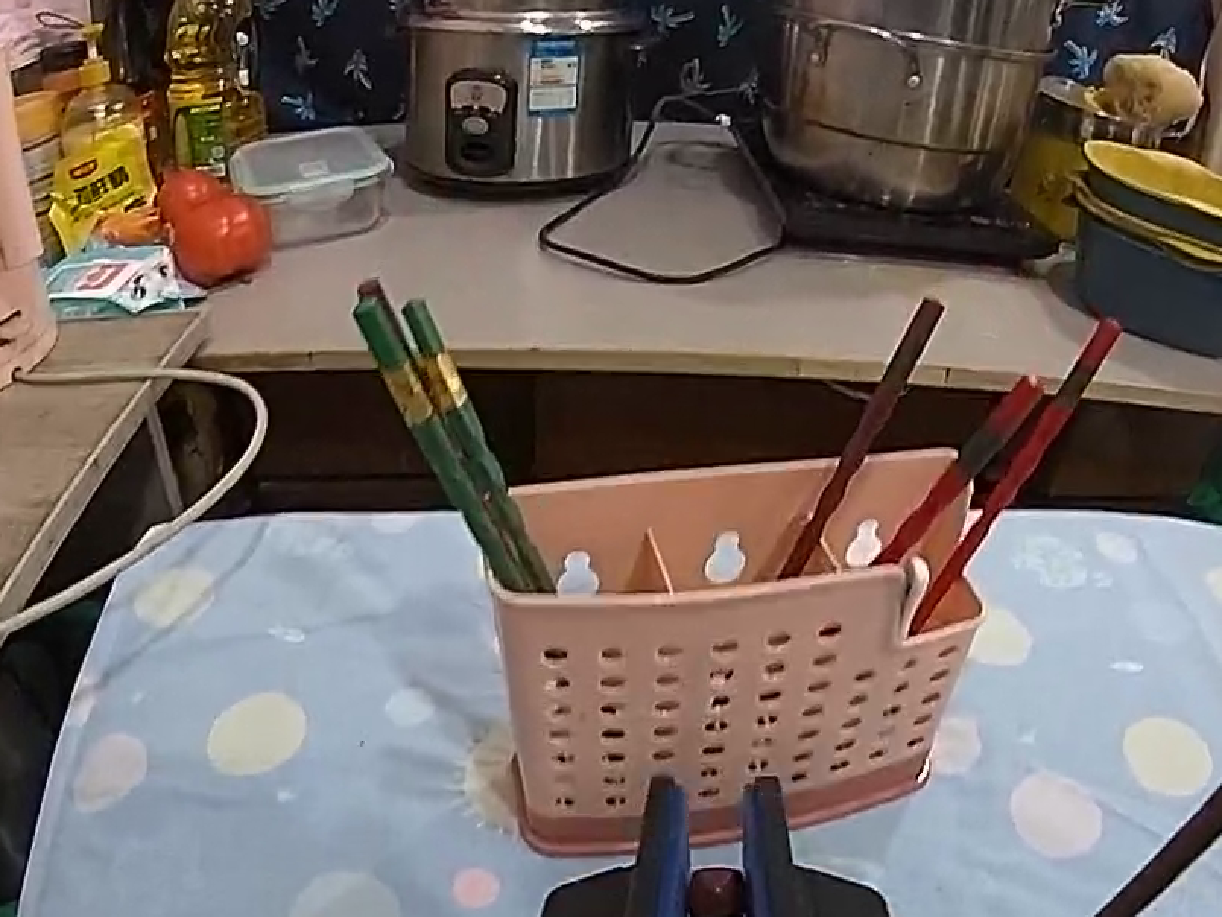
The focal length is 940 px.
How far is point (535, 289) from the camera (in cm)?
72.5
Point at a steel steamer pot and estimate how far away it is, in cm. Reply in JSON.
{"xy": [912, 38], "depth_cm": 70.7}
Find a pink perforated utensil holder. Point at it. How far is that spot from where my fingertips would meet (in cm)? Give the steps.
Where the fingertips would meet: at (712, 803), depth ~ 13.1 cm
Pink perforated utensil holder: at (737, 677), depth ~ 32.7 cm
Ahead = object depth - fingertip depth = 32.7 - 13.1 = 19.6 cm
Right of the fingertips ~ 0.9 cm
Down from the fingertips ~ 0.6 cm
Distance = sqrt(ahead**2 + right**2 + down**2) = sqrt(19.6**2 + 0.9**2 + 0.6**2) = 19.6 cm
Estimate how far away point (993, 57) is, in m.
0.732
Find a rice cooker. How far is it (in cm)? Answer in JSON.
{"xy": [525, 61], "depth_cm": 77.9}
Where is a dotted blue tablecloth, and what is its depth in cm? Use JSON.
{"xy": [259, 837], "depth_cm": 36.5}
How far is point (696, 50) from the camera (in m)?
1.077
